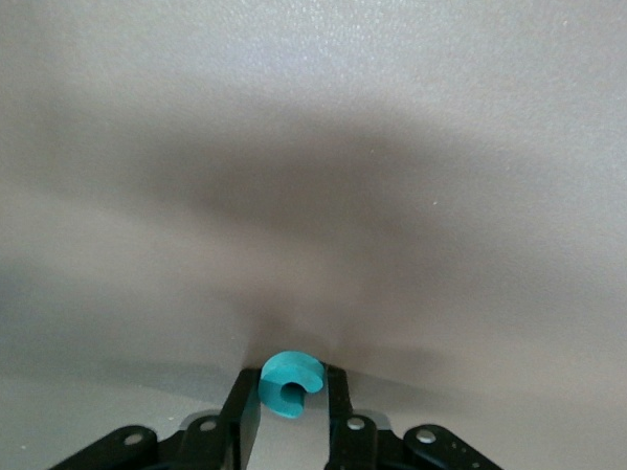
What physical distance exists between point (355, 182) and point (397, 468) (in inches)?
3.20

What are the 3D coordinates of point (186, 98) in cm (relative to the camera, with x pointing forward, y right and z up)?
(12.0, -3.7, 4.0)

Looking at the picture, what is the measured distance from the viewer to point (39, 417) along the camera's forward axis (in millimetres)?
160

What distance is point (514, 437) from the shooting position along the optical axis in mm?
161

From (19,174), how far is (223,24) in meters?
0.08

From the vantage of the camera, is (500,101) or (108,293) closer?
(500,101)

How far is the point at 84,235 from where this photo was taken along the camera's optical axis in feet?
0.44

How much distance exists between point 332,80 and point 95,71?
0.07 m

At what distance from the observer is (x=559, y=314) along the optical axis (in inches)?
5.59

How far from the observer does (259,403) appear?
156 mm

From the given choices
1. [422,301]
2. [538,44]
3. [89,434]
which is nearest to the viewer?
[538,44]

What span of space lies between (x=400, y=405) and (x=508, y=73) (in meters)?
0.12

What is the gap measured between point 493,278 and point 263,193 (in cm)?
8.3

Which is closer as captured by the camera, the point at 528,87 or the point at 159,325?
the point at 528,87

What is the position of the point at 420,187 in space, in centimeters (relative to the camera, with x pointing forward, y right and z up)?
(12.8, 3.4, 1.5)

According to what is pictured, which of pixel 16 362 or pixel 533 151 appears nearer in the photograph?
pixel 533 151

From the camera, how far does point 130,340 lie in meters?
0.15

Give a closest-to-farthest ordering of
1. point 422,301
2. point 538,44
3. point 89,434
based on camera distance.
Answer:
point 538,44 → point 422,301 → point 89,434

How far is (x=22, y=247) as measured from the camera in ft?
0.45

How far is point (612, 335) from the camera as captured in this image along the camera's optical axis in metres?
0.14

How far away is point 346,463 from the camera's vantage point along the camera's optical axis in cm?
9.1

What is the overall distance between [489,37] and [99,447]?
153 millimetres

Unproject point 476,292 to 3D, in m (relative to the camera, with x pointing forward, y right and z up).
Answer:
(0.140, 0.057, -0.020)
